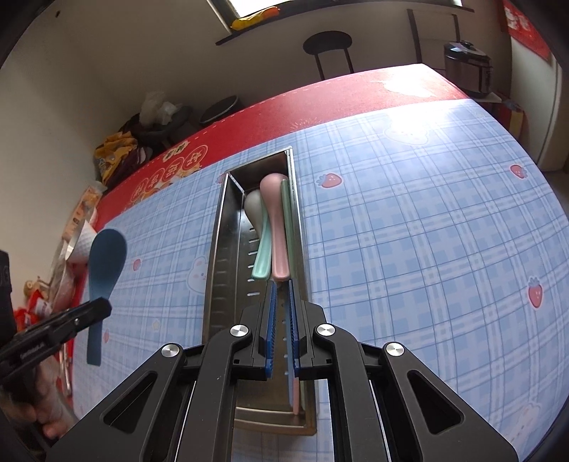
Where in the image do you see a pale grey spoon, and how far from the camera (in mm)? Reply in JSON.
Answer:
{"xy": [253, 210], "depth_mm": 253}

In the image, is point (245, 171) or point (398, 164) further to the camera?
point (245, 171)

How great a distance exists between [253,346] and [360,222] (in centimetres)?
17.2

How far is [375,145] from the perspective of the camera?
25.3 cm

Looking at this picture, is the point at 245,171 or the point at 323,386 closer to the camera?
the point at 323,386

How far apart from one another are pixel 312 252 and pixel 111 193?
85.1cm

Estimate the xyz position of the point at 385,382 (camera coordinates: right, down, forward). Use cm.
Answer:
(3.5, 5.0, 5.6)

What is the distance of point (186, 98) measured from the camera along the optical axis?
1012mm

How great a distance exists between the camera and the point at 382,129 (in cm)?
26.2

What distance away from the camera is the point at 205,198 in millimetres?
336

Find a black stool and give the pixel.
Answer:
(329, 43)

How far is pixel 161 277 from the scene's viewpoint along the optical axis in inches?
11.33

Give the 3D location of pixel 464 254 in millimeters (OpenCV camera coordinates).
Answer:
(166, 17, 147)

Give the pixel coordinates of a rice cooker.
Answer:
(468,60)

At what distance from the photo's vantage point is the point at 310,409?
0.11 meters

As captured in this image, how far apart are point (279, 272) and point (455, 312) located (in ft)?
0.53

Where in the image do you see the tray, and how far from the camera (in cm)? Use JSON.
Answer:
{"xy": [221, 256], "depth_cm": 21.9}

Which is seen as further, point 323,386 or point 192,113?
point 192,113

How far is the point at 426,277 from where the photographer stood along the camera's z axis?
0.513ft

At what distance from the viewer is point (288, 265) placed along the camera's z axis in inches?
7.61

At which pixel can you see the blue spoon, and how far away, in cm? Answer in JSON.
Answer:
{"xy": [105, 256], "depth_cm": 14.1}

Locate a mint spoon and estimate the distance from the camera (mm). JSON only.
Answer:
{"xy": [263, 256], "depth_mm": 210}

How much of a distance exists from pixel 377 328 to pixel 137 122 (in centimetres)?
135.3
